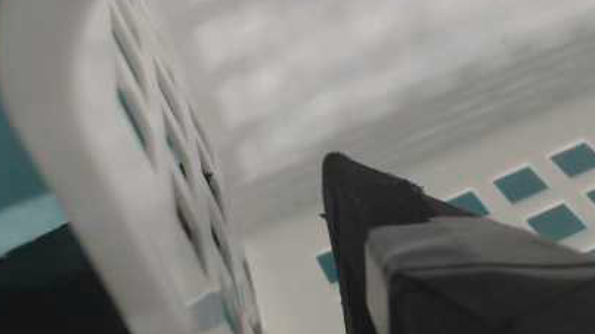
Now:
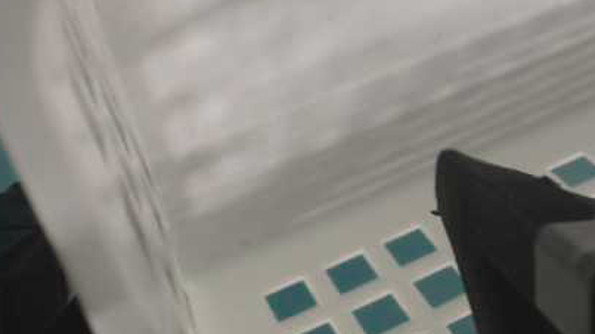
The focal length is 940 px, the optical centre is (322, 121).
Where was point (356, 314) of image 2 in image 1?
hidden
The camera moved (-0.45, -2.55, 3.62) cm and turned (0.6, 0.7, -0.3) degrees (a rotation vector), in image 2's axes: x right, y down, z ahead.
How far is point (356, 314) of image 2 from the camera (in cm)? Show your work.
In image 1: hidden, so can't triangulate
Depth by eye ≈ 21.0 cm
